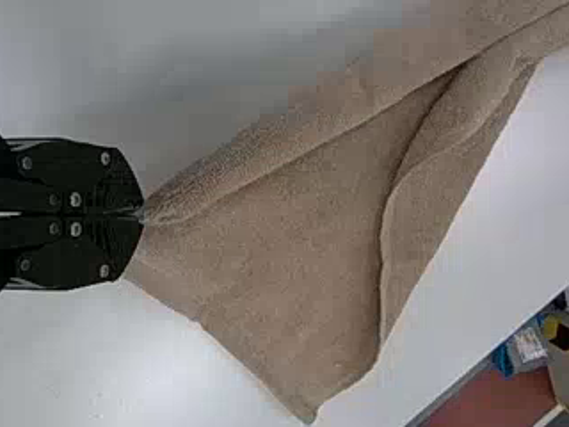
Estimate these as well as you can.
Say the depth of the spot at pixel (x=24, y=68).
around 20.3 cm
Where along the depth axis is the spot at pixel (x=16, y=34), counting from the camera?
around 19.7 cm
Roughly how far is the spot at pixel (x=345, y=381) from the spot at pixel (x=152, y=77) in the actual scene?
around 32.0 cm
Is the spot at pixel (x=34, y=95) at a shallower depth than the spot at pixel (x=484, y=114)? Write 1 for yes and 0 for no.
1
From this vantage point, how far off is the spot at pixel (x=345, y=381)?
around 37.8 cm
Please report how much more distance separates the camera from the spot at pixel (x=404, y=330) than from the spot at pixel (x=152, y=77).
around 16.2 cm
